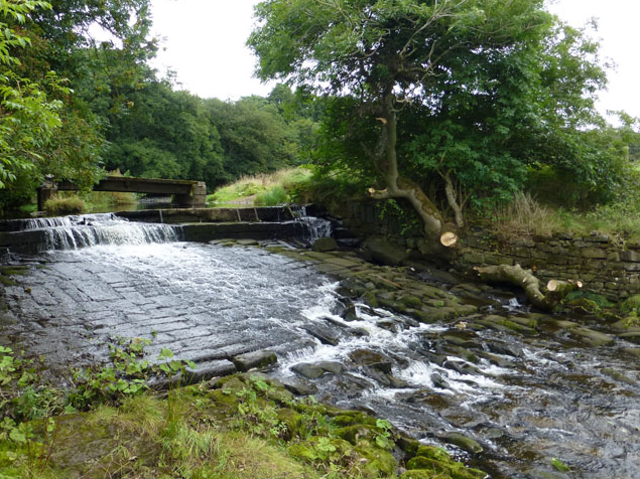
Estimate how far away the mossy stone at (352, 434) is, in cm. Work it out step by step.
Endpoints: (338, 436), (374, 432)
Real size ≈ 26.5 cm
Size in the image = √((374 - 338)² + (436 - 432)²) = 36 px
Focal length ≈ 430 px
Depth = focal length · real size / size in the image = 430 · 26.5 / 36 = 316.5 cm
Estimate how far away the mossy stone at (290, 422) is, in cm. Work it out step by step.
Endpoints: (289, 408), (289, 437)
Real size ≈ 20.9 cm
Size in the image = 437 - 408 = 29 px
Depth = focal length · real size / size in the image = 430 · 20.9 / 29 = 309.9 cm
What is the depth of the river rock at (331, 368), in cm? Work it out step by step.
Endpoints: (318, 366), (345, 368)
Real size ≈ 28.3 cm
Size in the image = √((345 - 318)² + (368 - 366)²) = 27 px
Depth = focal length · real size / size in the image = 430 · 28.3 / 27 = 450.7 cm
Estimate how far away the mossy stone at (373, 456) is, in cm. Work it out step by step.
Endpoints: (353, 449), (396, 471)
Real size ≈ 30.8 cm
Size in the image = √((396 - 353)² + (471 - 449)²) = 48 px
Depth = focal length · real size / size in the image = 430 · 30.8 / 48 = 275.9 cm
